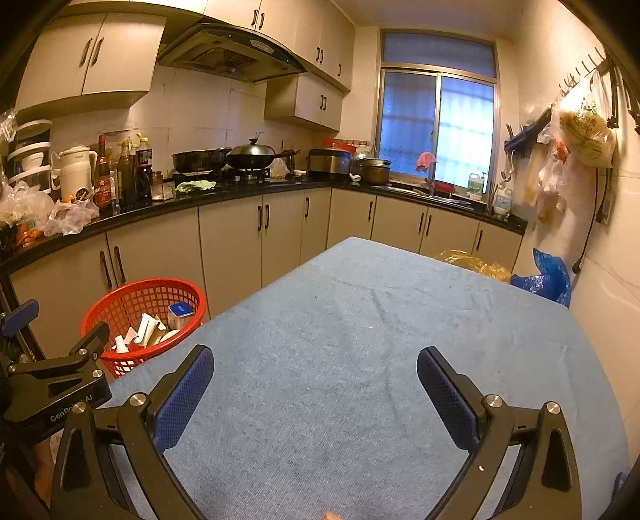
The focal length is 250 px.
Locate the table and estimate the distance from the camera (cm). (340,360), 26.2 cm
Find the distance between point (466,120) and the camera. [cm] 156.1 cm.
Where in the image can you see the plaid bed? No plaid bed in this image.
